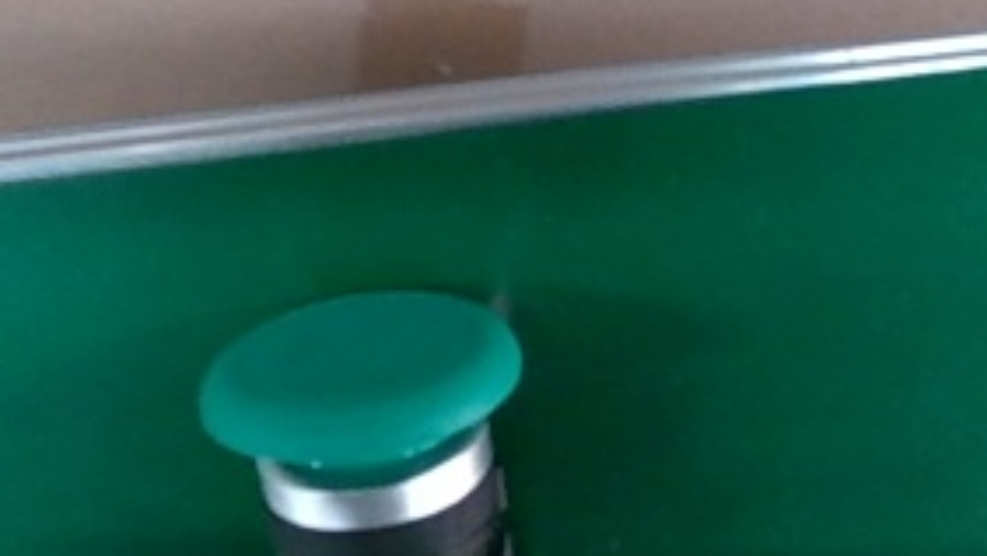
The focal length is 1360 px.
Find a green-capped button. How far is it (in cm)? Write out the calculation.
Location: (362, 382)
Edge pixels: (204, 386), (512, 386)
Span in pixels = 512 - 204 = 308 px
Actual span: about 3.8 cm
Depth = focal length * actual span / span in pixels = 1360 * 3.8 / 308 = 16.8 cm
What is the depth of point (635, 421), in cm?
18.7
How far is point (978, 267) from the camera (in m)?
0.182
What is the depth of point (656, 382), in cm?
18.5
